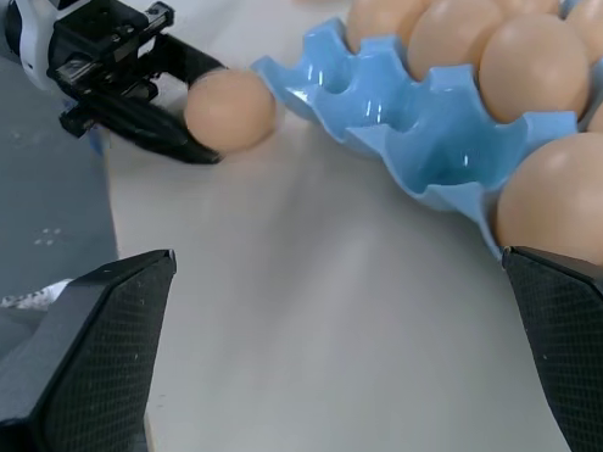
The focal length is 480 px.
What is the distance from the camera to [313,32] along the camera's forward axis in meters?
0.255

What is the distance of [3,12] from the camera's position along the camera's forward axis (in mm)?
274

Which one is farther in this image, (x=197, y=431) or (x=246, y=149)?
(x=246, y=149)

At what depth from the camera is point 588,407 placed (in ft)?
0.238

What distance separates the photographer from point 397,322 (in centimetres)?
18.8

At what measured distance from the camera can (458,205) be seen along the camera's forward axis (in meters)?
0.161

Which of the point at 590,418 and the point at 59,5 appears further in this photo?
the point at 59,5

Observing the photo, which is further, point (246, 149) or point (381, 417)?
point (246, 149)

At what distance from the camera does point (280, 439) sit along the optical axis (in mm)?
169

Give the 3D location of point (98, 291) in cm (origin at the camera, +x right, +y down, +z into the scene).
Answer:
(-3.1, 1.0, 7.4)

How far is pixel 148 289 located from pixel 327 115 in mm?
147

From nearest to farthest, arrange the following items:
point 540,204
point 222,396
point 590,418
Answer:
point 590,418
point 540,204
point 222,396

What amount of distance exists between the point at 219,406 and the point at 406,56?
177mm

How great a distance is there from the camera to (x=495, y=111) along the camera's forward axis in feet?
0.625

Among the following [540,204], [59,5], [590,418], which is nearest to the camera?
[590,418]

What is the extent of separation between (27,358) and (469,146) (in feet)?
0.588

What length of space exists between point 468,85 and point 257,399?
0.147 metres

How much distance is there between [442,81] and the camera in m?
0.197

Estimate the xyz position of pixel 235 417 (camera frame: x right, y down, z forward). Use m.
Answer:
(-0.024, 0.070, 0.178)

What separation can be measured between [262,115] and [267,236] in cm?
6.9

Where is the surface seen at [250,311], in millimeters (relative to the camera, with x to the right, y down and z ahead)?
(-22, 36, 205)

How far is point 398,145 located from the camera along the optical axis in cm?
19.5

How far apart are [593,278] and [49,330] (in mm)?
81
